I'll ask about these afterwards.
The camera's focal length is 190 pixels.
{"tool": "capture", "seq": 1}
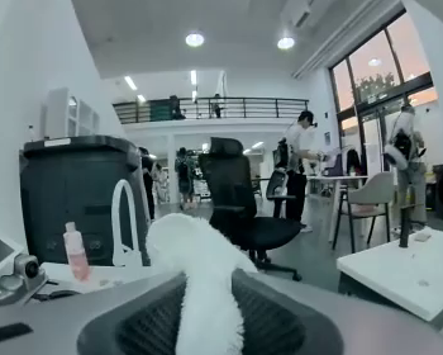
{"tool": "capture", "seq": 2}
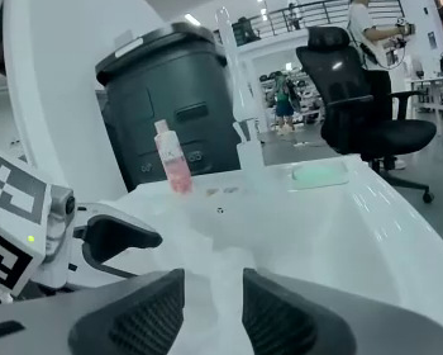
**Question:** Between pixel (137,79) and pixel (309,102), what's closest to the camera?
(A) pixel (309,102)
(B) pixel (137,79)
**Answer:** (B) pixel (137,79)

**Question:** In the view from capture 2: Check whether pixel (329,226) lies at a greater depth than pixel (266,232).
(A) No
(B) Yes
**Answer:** (A) No

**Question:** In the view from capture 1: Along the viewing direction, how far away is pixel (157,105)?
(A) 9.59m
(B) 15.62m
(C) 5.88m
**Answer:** (C) 5.88m

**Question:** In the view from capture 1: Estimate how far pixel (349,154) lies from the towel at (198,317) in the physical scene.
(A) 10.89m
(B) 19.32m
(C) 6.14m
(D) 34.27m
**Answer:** (C) 6.14m

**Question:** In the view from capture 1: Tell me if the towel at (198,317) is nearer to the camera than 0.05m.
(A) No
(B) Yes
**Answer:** (A) No

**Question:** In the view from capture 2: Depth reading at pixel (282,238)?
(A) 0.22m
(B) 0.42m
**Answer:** (B) 0.42m

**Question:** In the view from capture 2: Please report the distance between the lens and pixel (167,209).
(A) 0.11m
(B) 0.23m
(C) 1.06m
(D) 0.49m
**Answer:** (D) 0.49m

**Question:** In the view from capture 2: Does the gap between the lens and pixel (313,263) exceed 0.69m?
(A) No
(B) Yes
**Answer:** (A) No

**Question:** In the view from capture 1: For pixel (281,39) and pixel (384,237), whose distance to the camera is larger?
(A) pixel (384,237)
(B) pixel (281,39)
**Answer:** (B) pixel (281,39)

